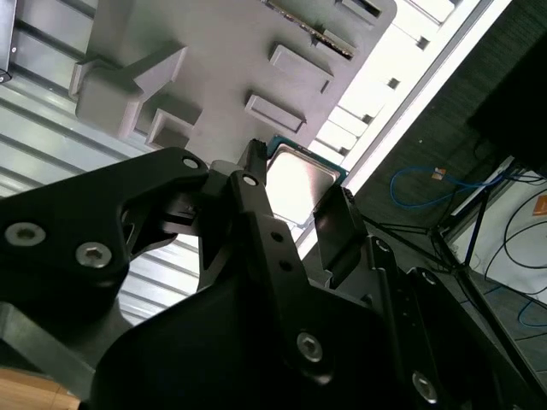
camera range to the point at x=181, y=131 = 331mm
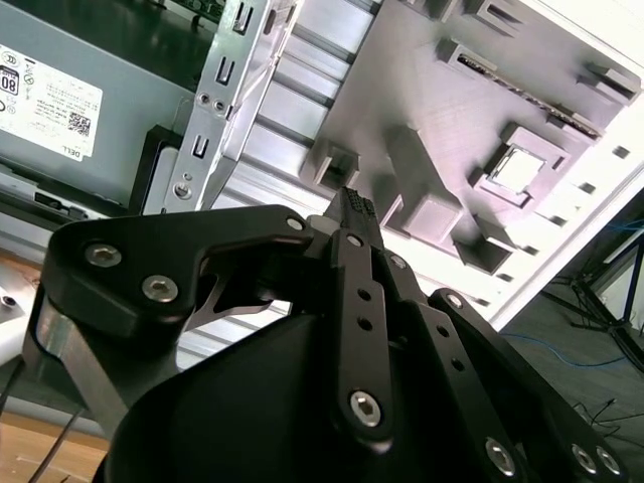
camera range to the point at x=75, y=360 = 73mm
